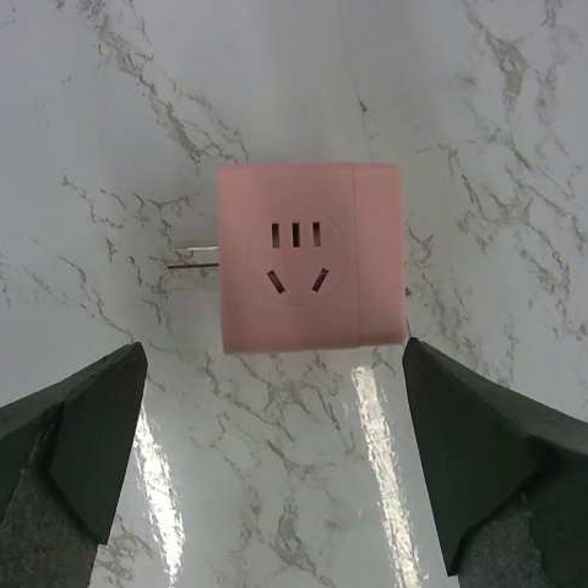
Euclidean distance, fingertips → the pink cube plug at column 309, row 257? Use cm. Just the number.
3.2
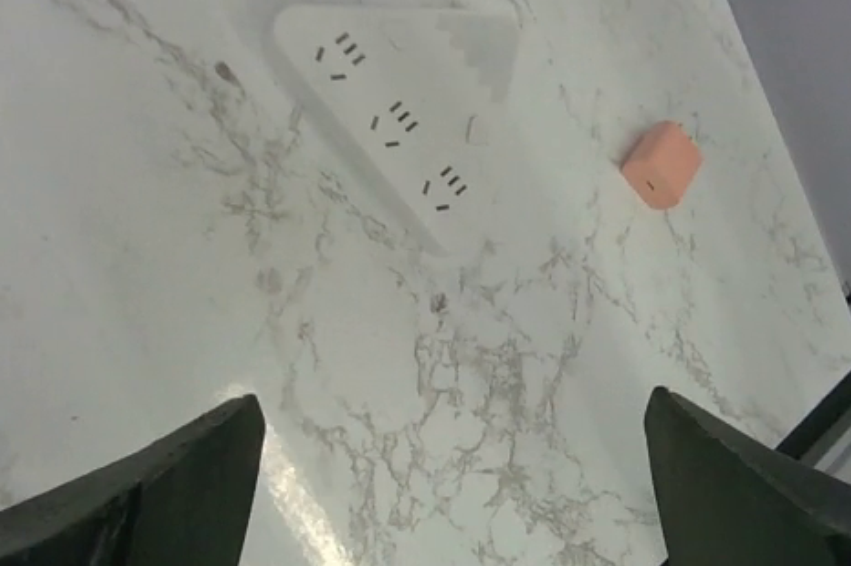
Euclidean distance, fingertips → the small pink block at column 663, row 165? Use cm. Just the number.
37.1
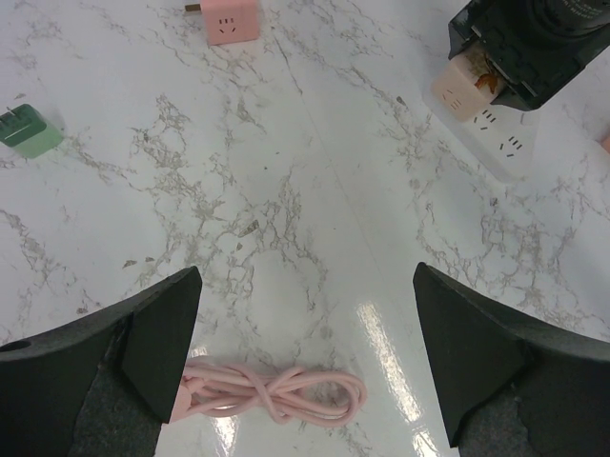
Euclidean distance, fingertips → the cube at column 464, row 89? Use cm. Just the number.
31.4
